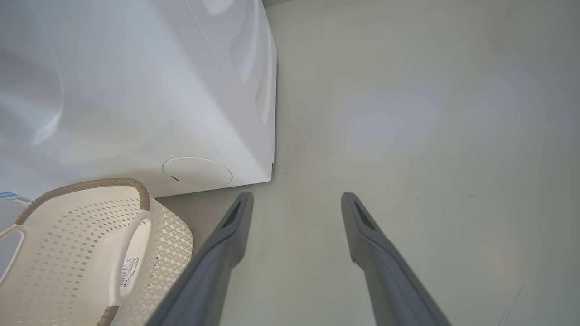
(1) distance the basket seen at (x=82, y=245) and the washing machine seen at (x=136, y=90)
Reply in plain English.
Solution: approx 391 millimeters
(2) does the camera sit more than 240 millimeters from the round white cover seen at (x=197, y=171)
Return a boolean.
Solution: True
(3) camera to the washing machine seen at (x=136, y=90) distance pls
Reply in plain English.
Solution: It's about 218 millimeters away.
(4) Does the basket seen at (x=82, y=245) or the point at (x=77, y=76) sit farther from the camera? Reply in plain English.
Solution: The basket seen at (x=82, y=245) sits farther back.
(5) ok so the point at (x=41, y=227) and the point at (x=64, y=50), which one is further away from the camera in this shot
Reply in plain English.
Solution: I think the point at (x=41, y=227).
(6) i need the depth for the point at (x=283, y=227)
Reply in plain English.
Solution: About 362 millimeters.
